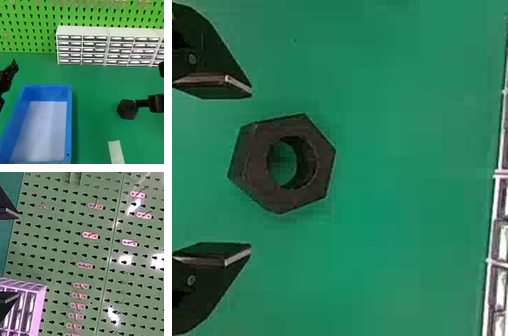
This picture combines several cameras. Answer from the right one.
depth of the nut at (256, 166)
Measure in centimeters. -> 26.1 centimeters
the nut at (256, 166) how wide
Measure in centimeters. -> 9.2 centimeters
